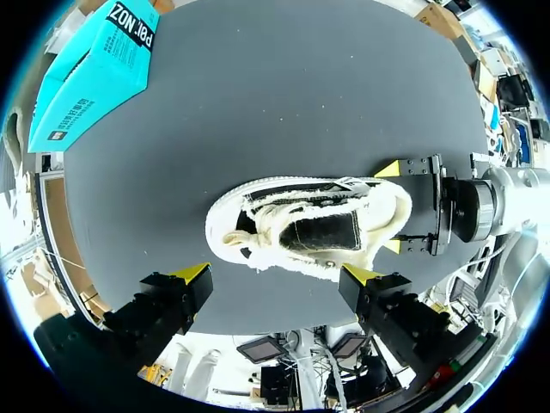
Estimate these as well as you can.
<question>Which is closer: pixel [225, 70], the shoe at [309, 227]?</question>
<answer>the shoe at [309, 227]</answer>
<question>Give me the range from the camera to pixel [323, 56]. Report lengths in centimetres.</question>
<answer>Pixel [323, 56] sits about 20 cm away.</answer>
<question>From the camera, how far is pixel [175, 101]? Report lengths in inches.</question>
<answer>It's about 8 in away.</answer>
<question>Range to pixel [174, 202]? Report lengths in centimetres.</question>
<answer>About 23 cm.</answer>
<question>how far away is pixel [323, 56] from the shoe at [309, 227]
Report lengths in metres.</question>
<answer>Straight line: 0.24 m.</answer>
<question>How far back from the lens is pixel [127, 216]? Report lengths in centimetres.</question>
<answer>Estimated at 23 cm.</answer>
